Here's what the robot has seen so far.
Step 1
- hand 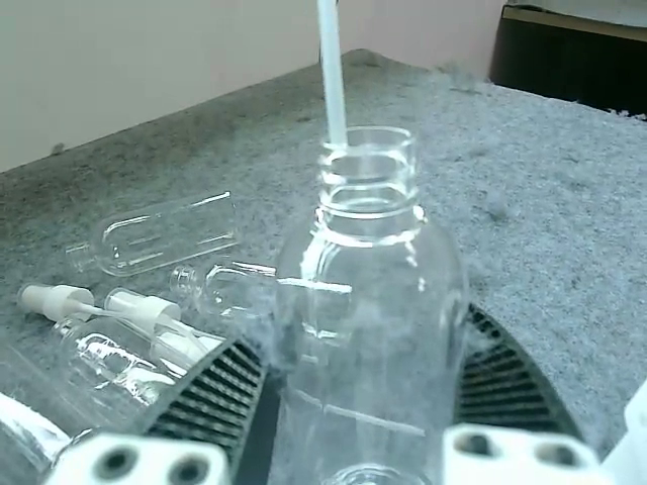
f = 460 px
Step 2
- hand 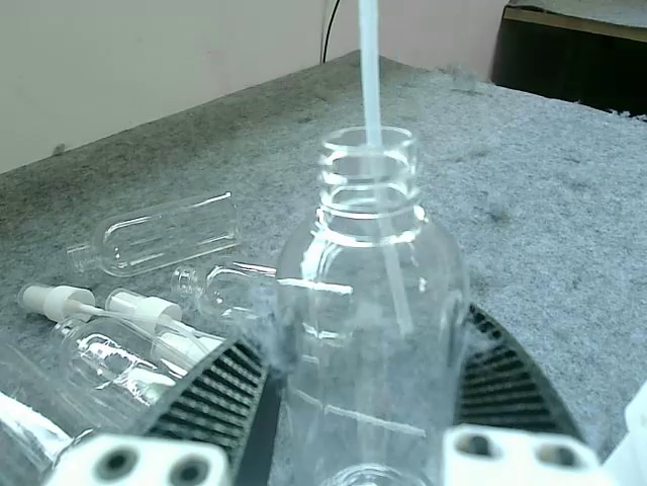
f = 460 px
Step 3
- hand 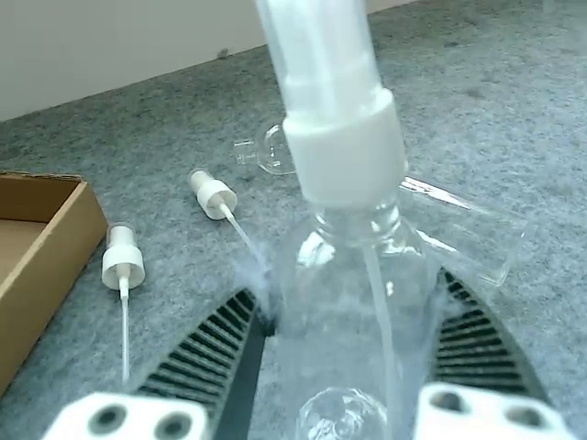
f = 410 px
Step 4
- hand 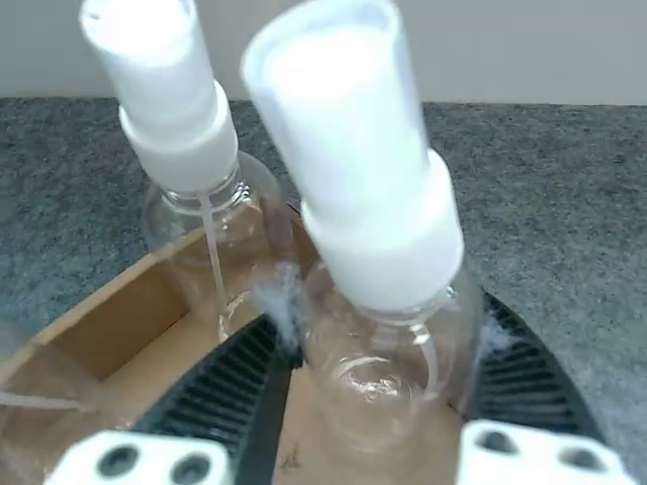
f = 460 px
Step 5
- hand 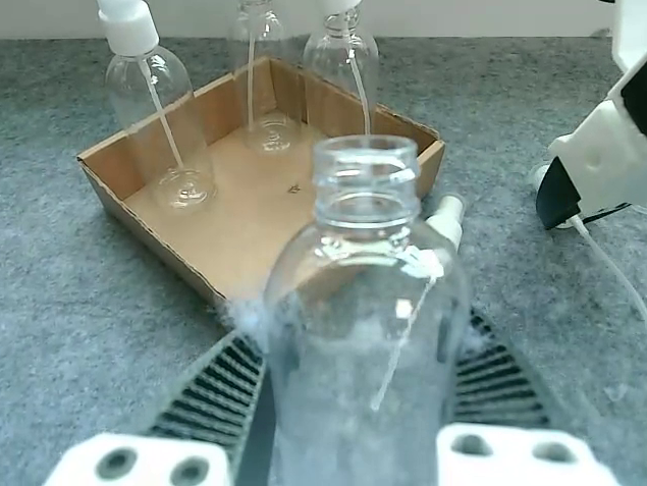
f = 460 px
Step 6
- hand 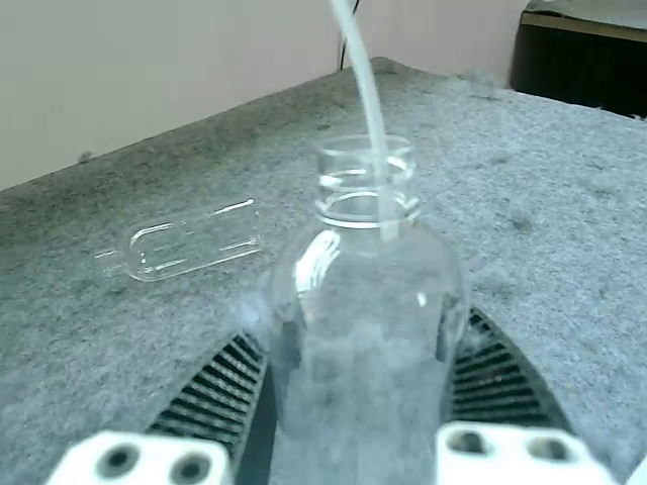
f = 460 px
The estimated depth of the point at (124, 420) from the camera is 232mm.
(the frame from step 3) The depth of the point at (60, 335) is 227mm.
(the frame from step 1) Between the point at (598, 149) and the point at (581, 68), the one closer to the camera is the point at (598, 149).
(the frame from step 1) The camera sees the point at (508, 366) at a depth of 98mm.
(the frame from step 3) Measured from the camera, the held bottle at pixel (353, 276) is 107mm away.
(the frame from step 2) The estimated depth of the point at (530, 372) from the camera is 95mm.
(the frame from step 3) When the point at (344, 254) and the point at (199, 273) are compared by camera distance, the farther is the point at (199, 273).
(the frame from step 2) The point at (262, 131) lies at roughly 494mm from the camera.
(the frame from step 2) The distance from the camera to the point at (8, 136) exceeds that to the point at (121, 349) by 154mm.
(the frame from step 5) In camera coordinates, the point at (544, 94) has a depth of 363mm.
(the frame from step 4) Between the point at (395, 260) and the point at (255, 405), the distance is 44mm.
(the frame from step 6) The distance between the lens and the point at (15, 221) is 380mm.
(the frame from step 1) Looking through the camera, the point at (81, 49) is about 433mm away.
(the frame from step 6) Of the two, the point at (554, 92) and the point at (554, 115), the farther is the point at (554, 92).
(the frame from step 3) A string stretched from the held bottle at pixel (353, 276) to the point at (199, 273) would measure 163mm.
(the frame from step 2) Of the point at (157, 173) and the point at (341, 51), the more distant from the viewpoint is the point at (341, 51).
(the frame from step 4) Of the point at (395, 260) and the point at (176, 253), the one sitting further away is the point at (176, 253).
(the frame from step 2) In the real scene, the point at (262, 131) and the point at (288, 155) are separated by 61mm, point to point.
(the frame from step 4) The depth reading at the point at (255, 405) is 93mm.
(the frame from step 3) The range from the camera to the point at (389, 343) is 111mm.
